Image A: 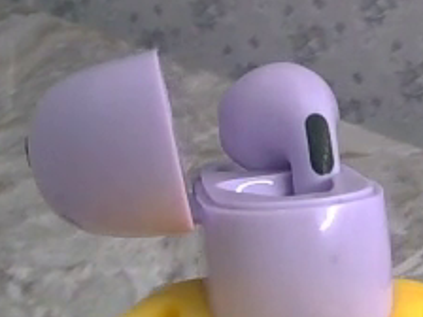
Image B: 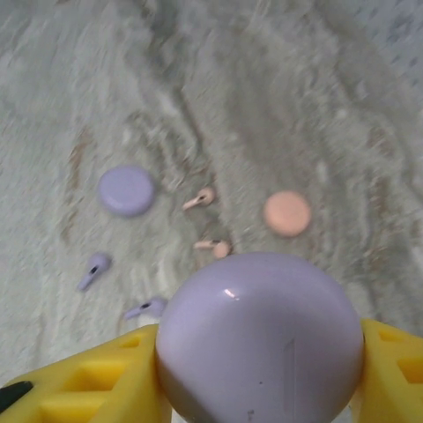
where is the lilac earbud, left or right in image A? right
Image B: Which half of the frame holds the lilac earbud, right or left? left
